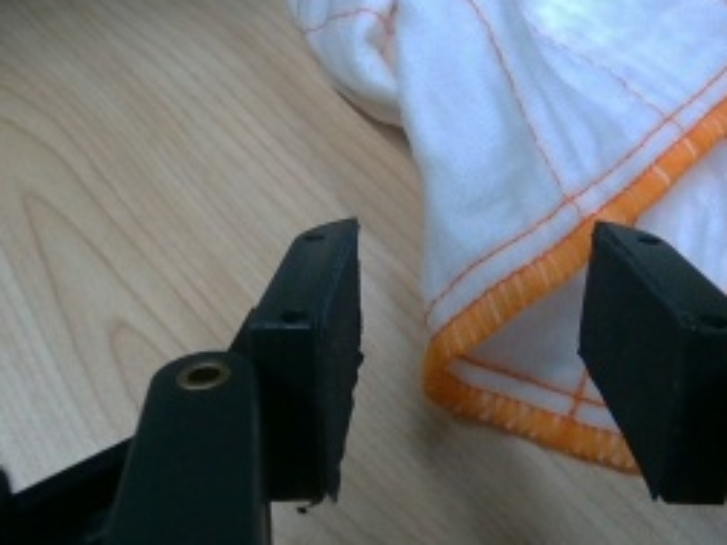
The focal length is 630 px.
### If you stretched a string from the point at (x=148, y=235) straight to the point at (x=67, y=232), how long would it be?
2.1 centimetres

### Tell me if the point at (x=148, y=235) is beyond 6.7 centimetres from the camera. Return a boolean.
True

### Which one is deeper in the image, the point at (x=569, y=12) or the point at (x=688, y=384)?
The point at (x=569, y=12)

